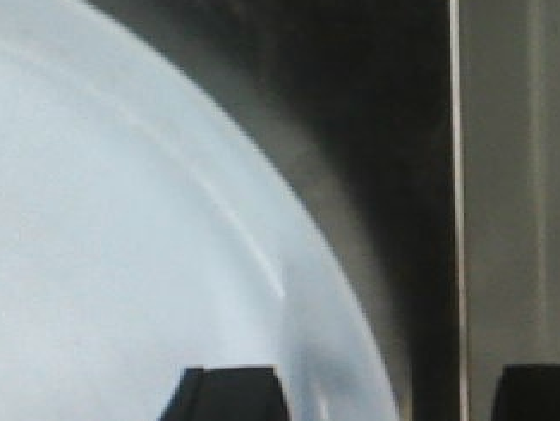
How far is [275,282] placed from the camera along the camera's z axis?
5.44 inches

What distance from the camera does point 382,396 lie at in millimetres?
133

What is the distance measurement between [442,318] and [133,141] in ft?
0.19

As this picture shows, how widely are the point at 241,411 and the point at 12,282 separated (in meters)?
0.06

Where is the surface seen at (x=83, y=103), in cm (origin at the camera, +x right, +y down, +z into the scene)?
(-3.2, -1.7, 14.3)

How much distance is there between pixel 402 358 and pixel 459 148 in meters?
0.04

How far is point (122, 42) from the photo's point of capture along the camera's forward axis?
0.14 metres

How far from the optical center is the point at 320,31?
136 mm

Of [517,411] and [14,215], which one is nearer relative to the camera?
[517,411]

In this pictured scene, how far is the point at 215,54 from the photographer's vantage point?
0.14 m

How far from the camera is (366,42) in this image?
0.441 feet

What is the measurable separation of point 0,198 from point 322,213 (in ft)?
0.17

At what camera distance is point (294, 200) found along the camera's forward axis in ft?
0.44

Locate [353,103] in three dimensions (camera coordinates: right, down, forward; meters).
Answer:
(0.012, -0.017, 0.136)

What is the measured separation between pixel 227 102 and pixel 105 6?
2.5cm

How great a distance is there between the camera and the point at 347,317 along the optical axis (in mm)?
132

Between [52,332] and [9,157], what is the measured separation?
30 millimetres

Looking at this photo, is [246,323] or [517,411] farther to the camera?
[246,323]

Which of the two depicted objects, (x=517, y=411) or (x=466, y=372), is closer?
(x=517, y=411)

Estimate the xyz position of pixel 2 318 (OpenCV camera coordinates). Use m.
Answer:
(-0.047, 0.018, 0.152)

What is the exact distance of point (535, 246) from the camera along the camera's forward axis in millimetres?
888
